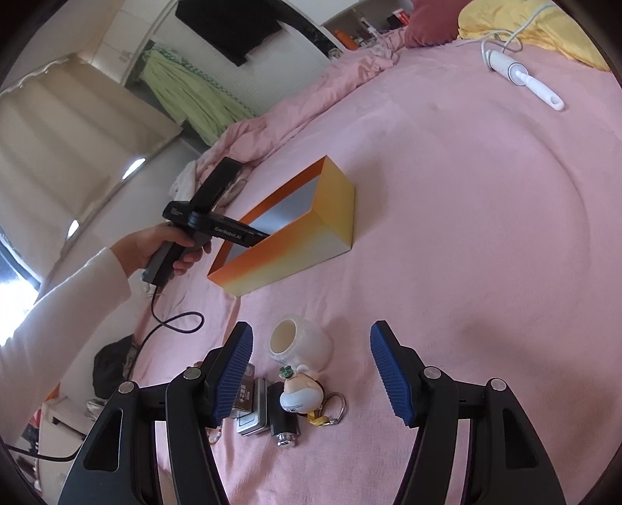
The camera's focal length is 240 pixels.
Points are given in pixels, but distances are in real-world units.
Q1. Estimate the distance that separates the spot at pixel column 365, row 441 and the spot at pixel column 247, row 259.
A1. 24.4 centimeters.

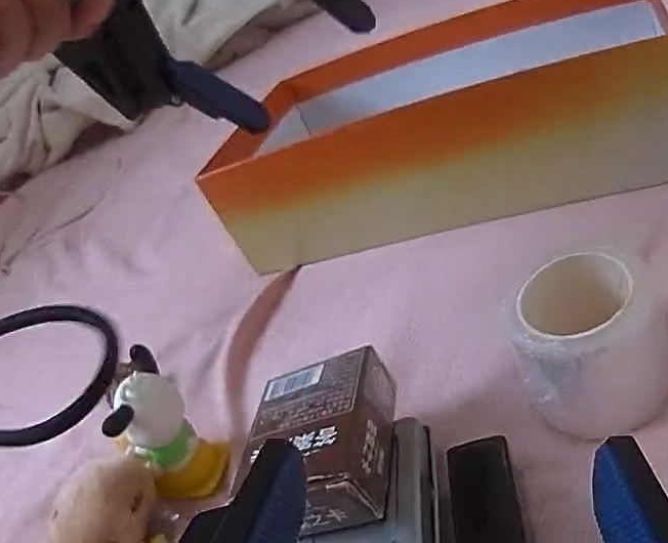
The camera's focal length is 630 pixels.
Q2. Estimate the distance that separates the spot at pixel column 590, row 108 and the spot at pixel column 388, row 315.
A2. 11.7 centimeters.

